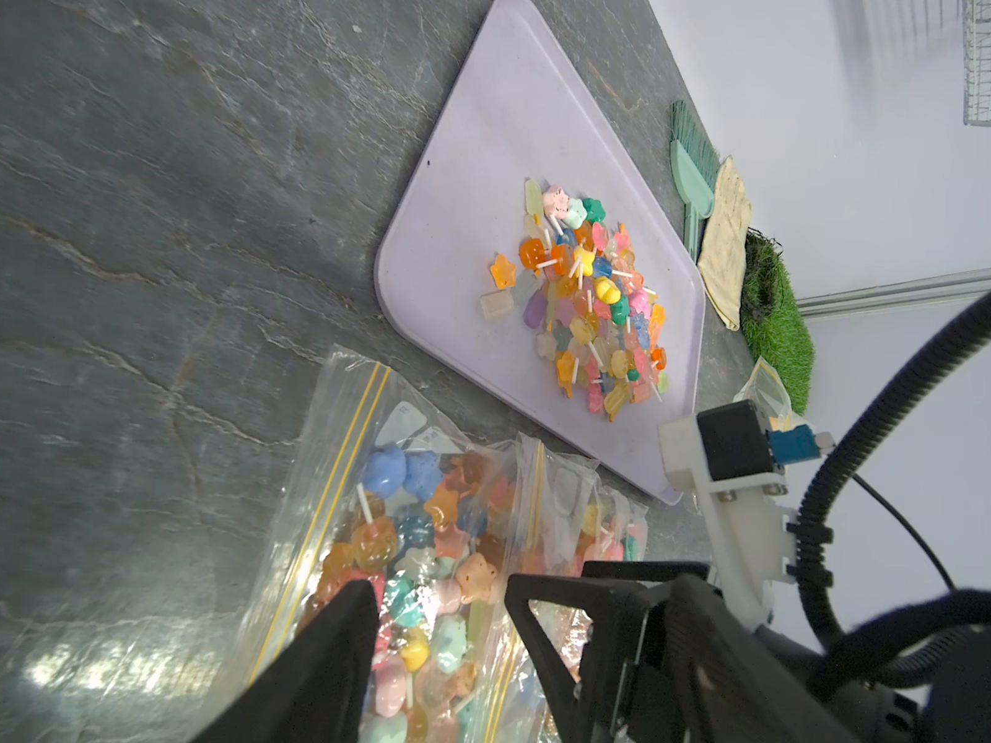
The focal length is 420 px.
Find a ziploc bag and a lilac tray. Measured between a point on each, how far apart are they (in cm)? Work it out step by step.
Ziploc bag: pixel (398, 499), depth ≈ 20.3 cm
Lilac tray: pixel (522, 125), depth ≈ 31.0 cm
Gap in the image plane ≈ 23.6 cm
Depth gap = 31.0 - 20.3 = 10.7 cm
Distance = √(gap in the image plane² + depth gap²) = √(23.6² + 10.7²) = 25.9 cm
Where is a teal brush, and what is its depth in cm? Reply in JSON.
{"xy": [695, 163], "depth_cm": 54.7}
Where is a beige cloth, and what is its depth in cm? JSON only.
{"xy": [720, 259], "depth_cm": 59.6}
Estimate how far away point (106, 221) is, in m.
0.15
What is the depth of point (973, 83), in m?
0.42
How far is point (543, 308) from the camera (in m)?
0.30
